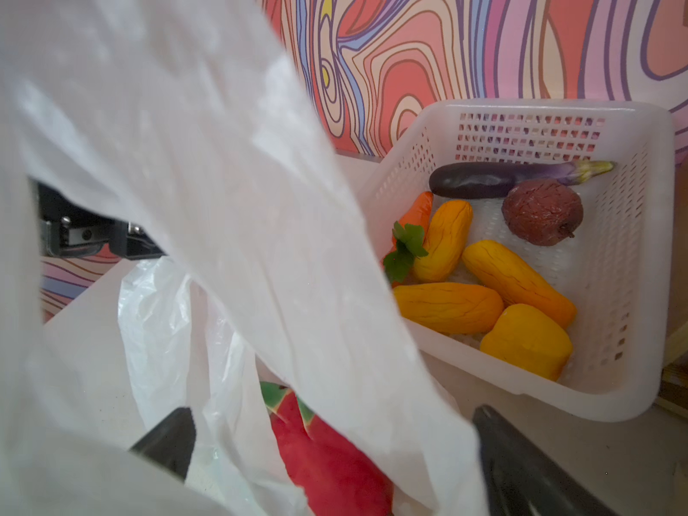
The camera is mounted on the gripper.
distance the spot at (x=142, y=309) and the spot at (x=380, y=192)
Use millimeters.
280
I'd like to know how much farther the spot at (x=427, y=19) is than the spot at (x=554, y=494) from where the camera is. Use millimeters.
344
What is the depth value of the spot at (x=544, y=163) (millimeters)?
406
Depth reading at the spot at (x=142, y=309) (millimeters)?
171
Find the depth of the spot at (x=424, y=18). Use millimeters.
411
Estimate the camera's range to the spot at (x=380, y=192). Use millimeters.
368
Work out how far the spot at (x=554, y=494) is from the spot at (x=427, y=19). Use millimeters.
503
